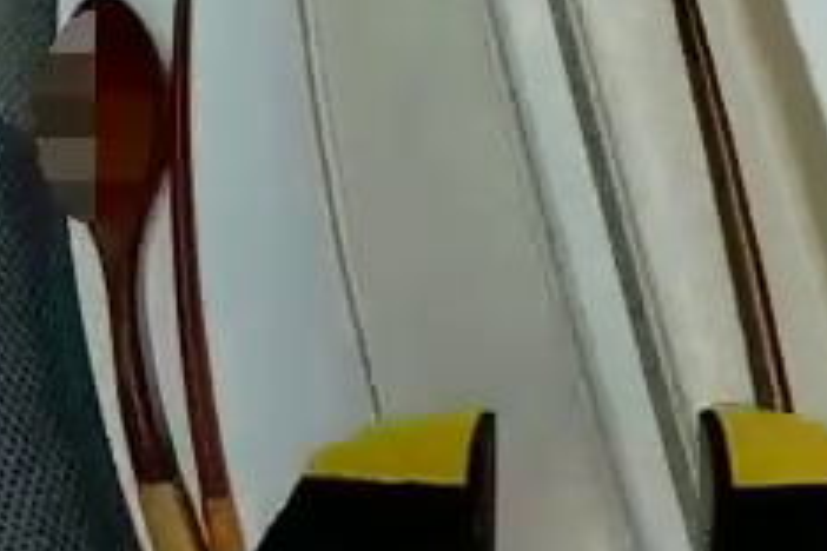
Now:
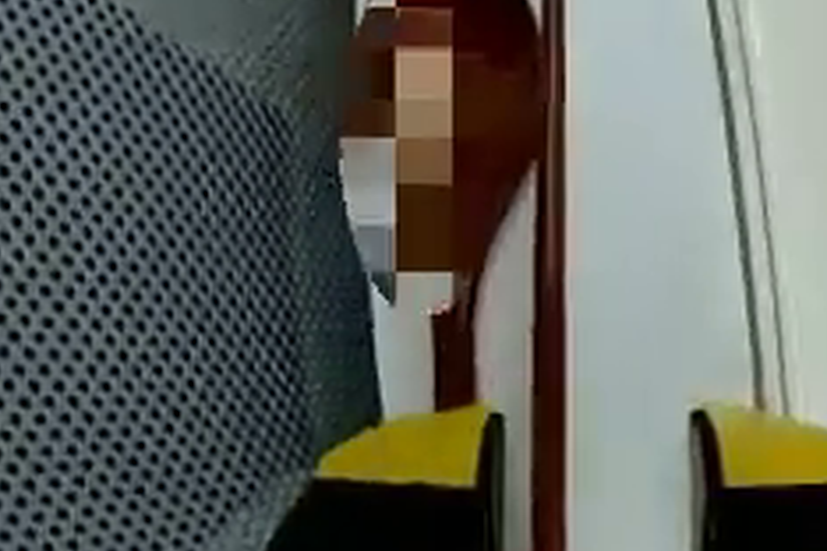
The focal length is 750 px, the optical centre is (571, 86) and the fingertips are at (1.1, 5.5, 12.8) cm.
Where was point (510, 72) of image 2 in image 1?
[144, 118]
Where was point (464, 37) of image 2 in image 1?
[106, 89]
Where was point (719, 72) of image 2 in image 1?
[302, 92]
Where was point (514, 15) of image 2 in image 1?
[147, 68]
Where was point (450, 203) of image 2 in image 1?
[98, 233]
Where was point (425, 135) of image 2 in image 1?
[85, 167]
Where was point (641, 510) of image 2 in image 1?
[265, 456]
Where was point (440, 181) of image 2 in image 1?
[98, 205]
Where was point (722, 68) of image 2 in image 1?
[304, 89]
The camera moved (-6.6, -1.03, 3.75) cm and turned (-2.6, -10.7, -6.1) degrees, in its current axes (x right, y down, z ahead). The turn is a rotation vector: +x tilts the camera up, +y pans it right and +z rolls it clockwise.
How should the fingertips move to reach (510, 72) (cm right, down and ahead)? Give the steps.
Same point in image 1: (144, 118)
Lens distortion: too large to triangulate
Depth by eye ~ 15.3 cm
Right of the camera = (x - centre x) * depth / focal length = (510 - 571) * 15.3 / 750 = -1.2 cm
Down from the camera = (y - centre y) * depth / focal length = (72 - 86) * 15.3 / 750 = -0.3 cm
Offset = (right, down, depth) - fingertips = (-1.2, -0.3, 15.3) - (1.1, 5.5, 12.8) = (-2.3, -5.8, 2.5) cm
If I closed now, would that point be between the fingertips? no
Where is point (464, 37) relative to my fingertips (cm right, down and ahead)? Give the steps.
Same point in image 1: (106, 89)
Lens distortion: too large to triangulate
Depth by eye ~ 15.1 cm
Right of the camera = (x - centre x) * depth / focal length = (464 - 571) * 15.1 / 750 = -2.2 cm
Down from the camera = (y - centre y) * depth / focal length = (37 - 86) * 15.1 / 750 = -1.0 cm
Offset = (right, down, depth) - fingertips = (-2.2, -1.0, 15.1) - (1.1, 5.5, 12.8) = (-3.3, -6.5, 2.3) cm
If I closed now, would that point be between the fingertips? no
